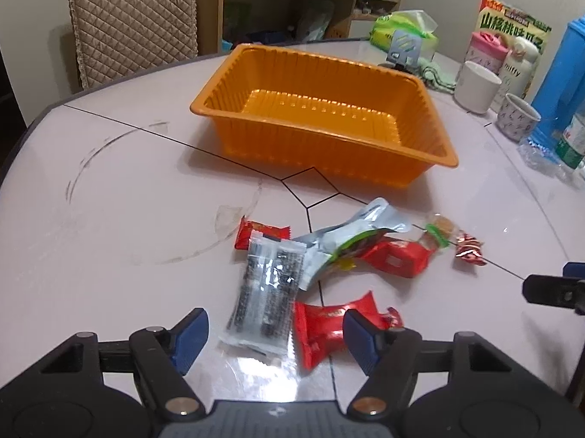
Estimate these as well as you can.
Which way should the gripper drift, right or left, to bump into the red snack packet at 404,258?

Right.

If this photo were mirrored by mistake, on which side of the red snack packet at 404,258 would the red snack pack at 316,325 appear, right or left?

Right.

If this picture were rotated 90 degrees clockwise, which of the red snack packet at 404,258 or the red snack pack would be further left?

The red snack pack.

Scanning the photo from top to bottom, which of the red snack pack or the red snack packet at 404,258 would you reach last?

The red snack pack.

